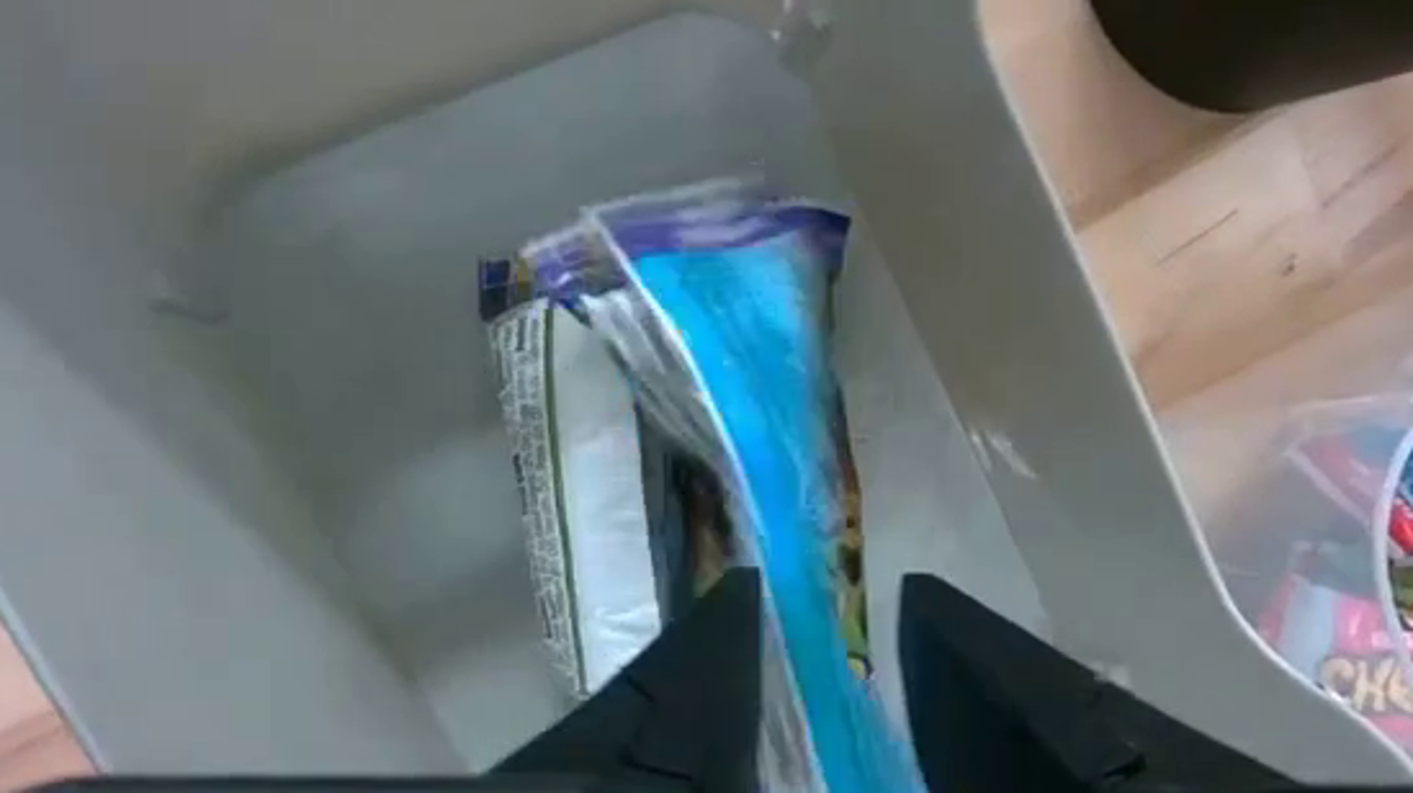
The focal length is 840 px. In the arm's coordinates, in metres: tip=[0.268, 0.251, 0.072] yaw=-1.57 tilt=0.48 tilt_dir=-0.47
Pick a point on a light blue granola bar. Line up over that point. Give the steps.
Light blue granola bar: pixel (778, 441)
Spot straight below the gripper: (821, 607)
Error right in the image ~ -0.006 m
Error up in the image ~ 0.024 m
Image right, in the arm's axes = (cos(yaw), sin(yaw)) = (cos(-1.57), sin(-1.57)) = (0.001, -1.000)
Image up, in the arm's axes = (-sin(yaw), cos(yaw)) = (1.000, 0.001)
Move = error right * image right + error up * image up = -0.006 * (0.001, -1.000) + 0.024 * (1.000, 0.001) = (0.024, 0.006) m
Target = tip + move = (0.268, 0.251) + (0.024, 0.006) = (0.292, 0.257) m
Distance to move = sqrt(0.024**2 + 0.006**2) = 0.025 m
Lined up before the move (within 0.02 m)? 0.025 >= 0.02, so no
